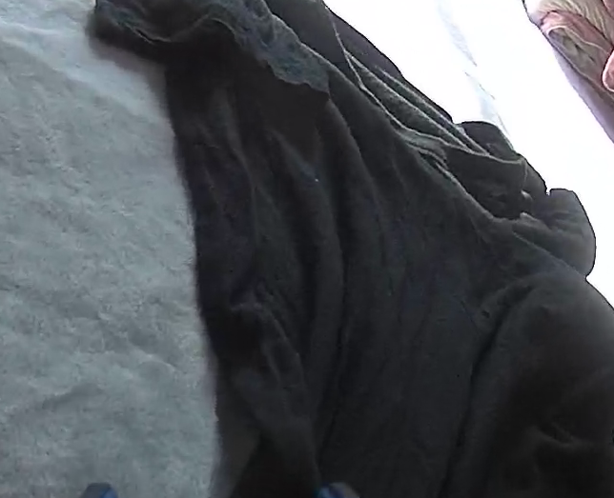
The camera sees point (x=43, y=81) at a depth of 217 mm.
The camera sees point (x=357, y=273) at a depth of 258 mm.
The camera sees point (x=29, y=469) at a depth of 142 mm.
